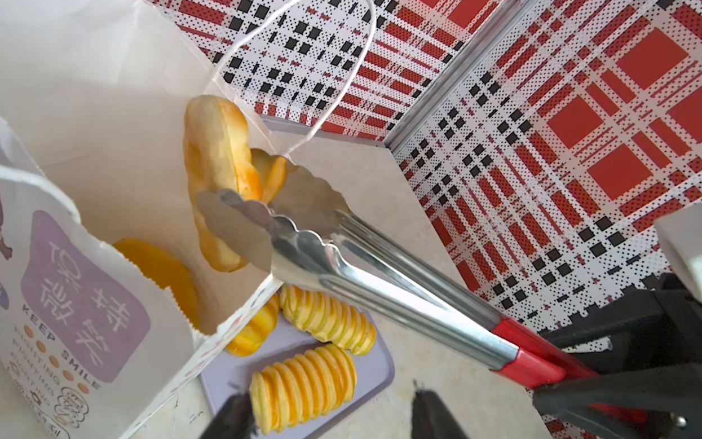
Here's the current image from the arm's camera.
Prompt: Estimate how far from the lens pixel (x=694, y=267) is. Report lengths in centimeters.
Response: That's 17.2 centimeters.

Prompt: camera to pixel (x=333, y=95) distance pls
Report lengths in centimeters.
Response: Approximately 81.5 centimeters.

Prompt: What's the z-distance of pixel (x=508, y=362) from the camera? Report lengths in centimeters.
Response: The camera is 22.1 centimeters from pixel (x=508, y=362).

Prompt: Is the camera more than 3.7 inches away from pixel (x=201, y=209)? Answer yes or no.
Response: Yes

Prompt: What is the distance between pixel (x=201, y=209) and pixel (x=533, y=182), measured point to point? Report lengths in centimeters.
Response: Just about 75.1 centimeters.

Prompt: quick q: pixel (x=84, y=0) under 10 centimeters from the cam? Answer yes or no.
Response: No

